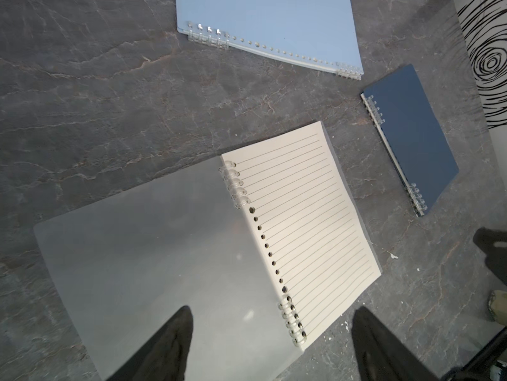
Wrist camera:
How far forward is the cream lined page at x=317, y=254, measured from the fingertips along where the gripper points? [metres] Just the number.
Answer:
0.133
aim check on the cream lined page, tolerance 0.04 m
Answer:
No
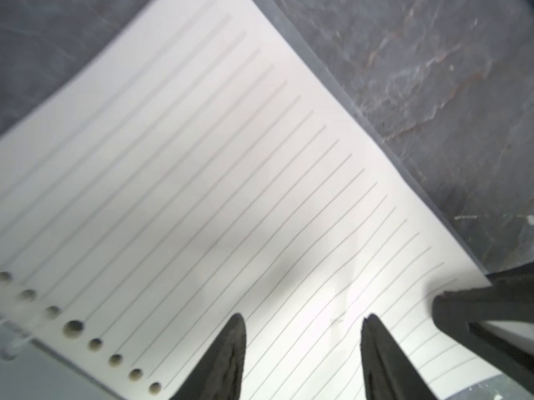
How far forward is the page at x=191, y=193, measured from the fingertips along where the gripper points? [metres] Just the number.
Answer:
0.036
